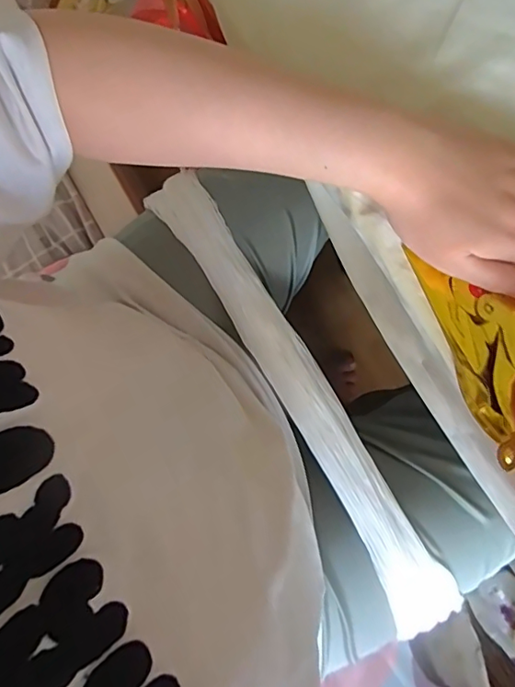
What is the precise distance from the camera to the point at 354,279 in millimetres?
464

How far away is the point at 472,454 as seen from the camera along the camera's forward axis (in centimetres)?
44.7

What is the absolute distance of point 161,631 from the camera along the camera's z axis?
0.847 feet

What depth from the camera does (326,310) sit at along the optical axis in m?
1.017

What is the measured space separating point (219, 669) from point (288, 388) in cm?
27.4

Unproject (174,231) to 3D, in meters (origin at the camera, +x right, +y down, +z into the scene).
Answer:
(-0.081, -0.117, 0.509)

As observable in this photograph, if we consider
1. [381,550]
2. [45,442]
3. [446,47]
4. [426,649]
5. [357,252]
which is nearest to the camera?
[45,442]

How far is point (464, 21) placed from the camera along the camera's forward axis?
0.985ft

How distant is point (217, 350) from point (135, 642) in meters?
0.292

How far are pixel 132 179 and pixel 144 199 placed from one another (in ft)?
0.080

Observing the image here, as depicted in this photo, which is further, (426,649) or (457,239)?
(426,649)

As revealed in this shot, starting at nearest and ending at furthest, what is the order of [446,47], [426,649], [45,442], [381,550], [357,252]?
1. [45,442]
2. [446,47]
3. [357,252]
4. [381,550]
5. [426,649]

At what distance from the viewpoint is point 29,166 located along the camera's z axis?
11.37 inches

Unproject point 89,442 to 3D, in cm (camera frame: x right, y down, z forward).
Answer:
(-7.8, 4.1, 27.5)

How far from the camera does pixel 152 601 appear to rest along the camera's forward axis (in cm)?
26.2

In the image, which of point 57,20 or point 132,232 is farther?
point 132,232

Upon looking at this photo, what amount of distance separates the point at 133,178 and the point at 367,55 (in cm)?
31.5

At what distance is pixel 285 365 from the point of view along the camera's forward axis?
512 mm

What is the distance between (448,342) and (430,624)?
35.3cm

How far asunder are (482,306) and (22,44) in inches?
11.77

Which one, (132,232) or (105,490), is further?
(132,232)

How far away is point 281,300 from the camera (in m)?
0.580

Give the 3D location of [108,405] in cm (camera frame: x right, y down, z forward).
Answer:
(-7.8, 2.7, 30.3)
